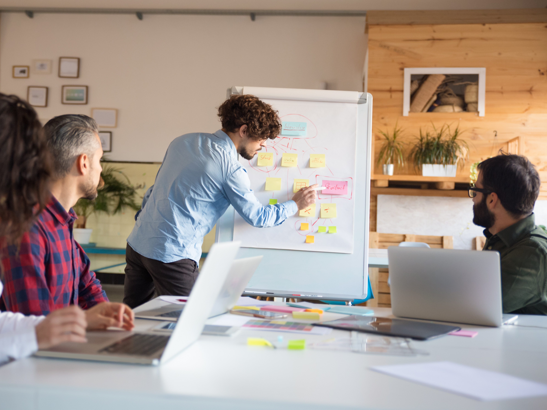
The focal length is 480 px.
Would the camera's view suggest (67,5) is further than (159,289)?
Yes

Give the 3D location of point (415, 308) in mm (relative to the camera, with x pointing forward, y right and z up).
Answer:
(1465, 428, -314)

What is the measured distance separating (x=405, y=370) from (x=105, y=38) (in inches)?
202

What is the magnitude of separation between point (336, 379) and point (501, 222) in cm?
127

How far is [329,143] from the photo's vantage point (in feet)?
7.93

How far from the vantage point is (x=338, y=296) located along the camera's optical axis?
7.69 feet

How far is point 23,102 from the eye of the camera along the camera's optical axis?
0.93 metres

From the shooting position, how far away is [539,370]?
959mm

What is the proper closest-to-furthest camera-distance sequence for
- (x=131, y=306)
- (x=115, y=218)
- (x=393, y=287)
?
(x=393, y=287) < (x=131, y=306) < (x=115, y=218)

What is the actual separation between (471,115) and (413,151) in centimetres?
58

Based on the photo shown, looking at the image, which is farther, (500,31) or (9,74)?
(9,74)

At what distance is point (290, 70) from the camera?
4991 millimetres

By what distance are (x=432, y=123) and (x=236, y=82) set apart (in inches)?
80.9

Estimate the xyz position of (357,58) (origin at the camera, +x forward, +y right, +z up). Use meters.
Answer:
(4.94, 0.86, 1.50)

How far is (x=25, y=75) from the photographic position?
204 inches

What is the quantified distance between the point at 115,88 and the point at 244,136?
3.38 meters

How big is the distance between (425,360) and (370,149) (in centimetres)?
150

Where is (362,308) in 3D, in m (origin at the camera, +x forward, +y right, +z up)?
(1.67, 0.31, -0.36)

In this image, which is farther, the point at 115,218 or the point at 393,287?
the point at 115,218

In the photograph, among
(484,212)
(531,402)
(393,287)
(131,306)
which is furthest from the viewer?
(131,306)

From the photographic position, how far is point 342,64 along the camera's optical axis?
4.94 metres

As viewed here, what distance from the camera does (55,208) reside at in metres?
1.32

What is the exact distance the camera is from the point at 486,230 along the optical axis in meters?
1.91
